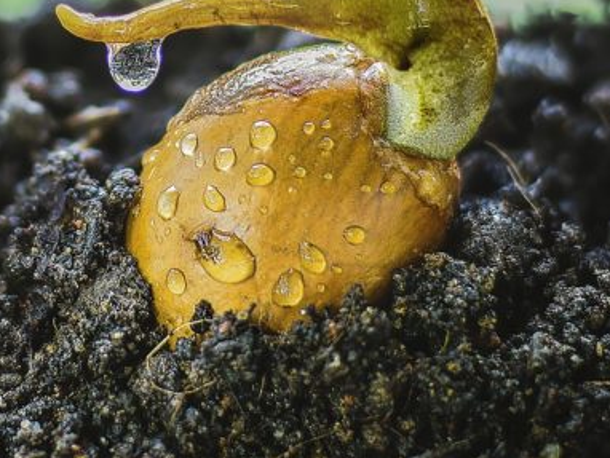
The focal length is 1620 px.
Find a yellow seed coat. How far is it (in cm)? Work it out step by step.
Pixel: (280, 209)
Endpoints: (126, 244), (452, 161)
Size in pixels = sqrt((452 - 126)^2 + (244 - 161)^2) = 336 px
Real size ≈ 1.7 cm
Distance from the camera = focal length * real size / size in pixels = 1620 * 1.7 / 336 = 8.2 cm
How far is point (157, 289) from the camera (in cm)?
8.4
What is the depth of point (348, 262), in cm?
8.0
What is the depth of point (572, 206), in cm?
9.2
